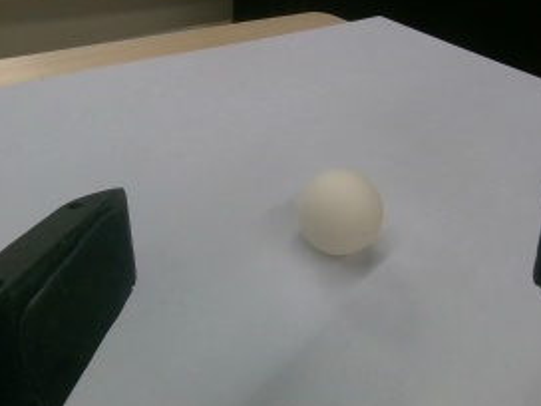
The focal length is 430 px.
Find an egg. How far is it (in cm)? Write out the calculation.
Location: (341, 211)
Endpoints: (299, 212), (384, 212)
Apparent span = 384 - 299 = 85 px
Real span ≈ 3.8 cm
Distance from the camera = focal length * real span / apparent span = 430 * 3.8 / 85 = 19.2 cm
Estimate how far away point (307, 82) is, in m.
0.360
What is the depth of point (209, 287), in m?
0.184
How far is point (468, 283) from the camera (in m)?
0.202
